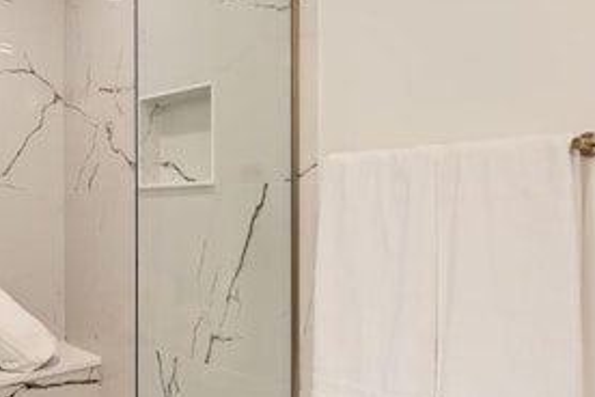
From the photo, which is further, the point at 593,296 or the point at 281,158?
the point at 281,158

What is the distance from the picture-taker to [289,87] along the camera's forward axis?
166 cm

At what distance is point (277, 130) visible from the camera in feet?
5.38

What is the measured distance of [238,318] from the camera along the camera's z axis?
60.8 inches

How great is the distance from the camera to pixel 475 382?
1.18 m

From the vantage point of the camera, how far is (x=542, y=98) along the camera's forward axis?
1191 millimetres

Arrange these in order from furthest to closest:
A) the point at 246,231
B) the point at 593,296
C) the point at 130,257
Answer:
1. the point at 130,257
2. the point at 246,231
3. the point at 593,296

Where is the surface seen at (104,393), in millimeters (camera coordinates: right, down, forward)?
(-799, 820, 2414)

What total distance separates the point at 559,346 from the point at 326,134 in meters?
0.83

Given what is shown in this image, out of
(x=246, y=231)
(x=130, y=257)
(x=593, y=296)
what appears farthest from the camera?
(x=130, y=257)

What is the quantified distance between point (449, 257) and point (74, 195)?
1.93 meters

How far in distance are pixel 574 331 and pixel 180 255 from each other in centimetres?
90

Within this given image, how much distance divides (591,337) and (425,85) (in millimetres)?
682

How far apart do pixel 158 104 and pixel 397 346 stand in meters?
0.81

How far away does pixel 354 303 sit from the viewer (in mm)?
1409

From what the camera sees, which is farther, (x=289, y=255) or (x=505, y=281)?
(x=289, y=255)

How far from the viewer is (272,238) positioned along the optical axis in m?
1.62

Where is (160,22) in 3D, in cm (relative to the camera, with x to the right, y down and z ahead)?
(-31, -41, 136)

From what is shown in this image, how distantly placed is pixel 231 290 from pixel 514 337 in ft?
2.41

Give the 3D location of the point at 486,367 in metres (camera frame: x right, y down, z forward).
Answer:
(0.40, 0.36, 1.17)

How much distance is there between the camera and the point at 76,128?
2.62 meters

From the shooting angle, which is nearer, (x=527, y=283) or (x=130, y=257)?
(x=527, y=283)

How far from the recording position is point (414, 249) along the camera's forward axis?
4.26 ft
